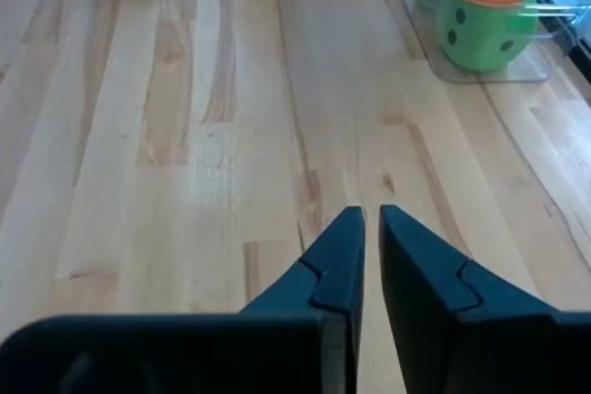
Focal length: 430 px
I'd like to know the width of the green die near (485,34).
about 9.8cm

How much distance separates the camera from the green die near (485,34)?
about 44.2cm

